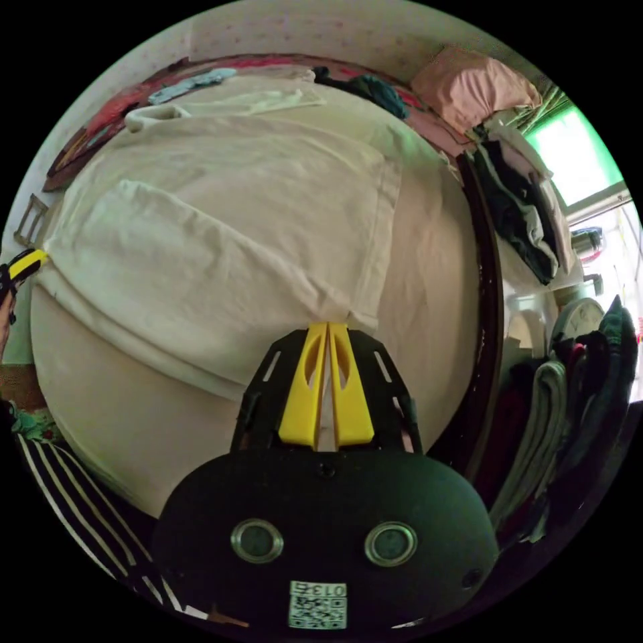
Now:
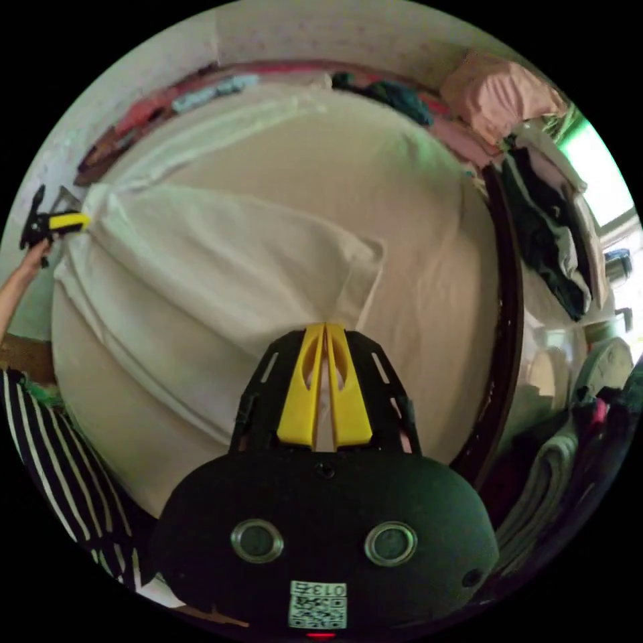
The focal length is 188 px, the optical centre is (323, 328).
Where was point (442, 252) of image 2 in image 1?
[432, 226]
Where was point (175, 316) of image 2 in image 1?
[199, 285]
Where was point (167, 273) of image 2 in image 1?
[184, 244]
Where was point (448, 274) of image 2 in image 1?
[438, 244]
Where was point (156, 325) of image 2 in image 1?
[175, 298]
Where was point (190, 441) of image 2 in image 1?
[224, 420]
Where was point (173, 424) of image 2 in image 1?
[201, 405]
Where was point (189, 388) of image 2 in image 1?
[222, 358]
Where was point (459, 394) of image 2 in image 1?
[459, 342]
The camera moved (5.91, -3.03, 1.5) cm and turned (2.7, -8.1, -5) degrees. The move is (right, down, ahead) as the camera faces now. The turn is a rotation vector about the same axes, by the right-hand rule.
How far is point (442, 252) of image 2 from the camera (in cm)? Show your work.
In image 1: (432, 226)
Lens distortion: too large to triangulate
Estimated depth ≈ 19.8 cm
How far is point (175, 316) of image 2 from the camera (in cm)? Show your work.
In image 1: (199, 285)
Lens distortion: too large to triangulate
Estimated depth ≈ 15.8 cm
